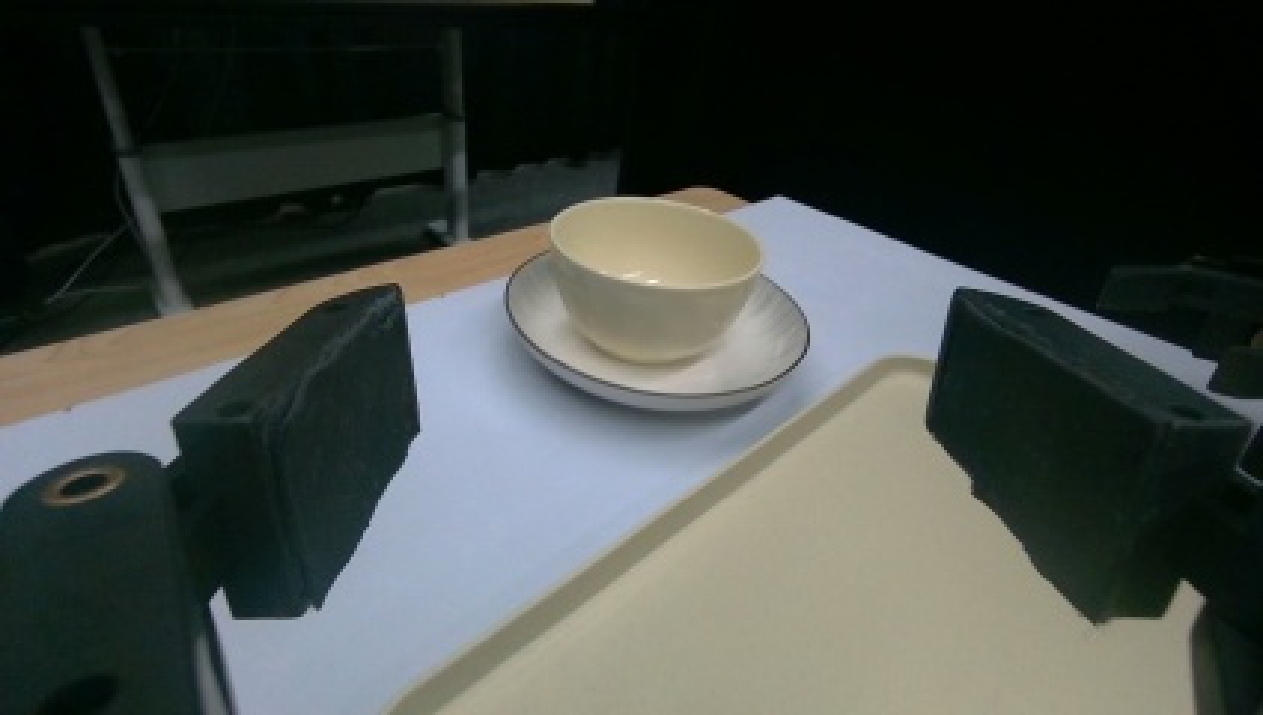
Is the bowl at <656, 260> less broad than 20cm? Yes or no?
Yes.
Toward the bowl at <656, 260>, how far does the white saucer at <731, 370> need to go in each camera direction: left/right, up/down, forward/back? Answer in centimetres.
4.2cm to the left, then 7.1cm up, then 4.1cm forward.
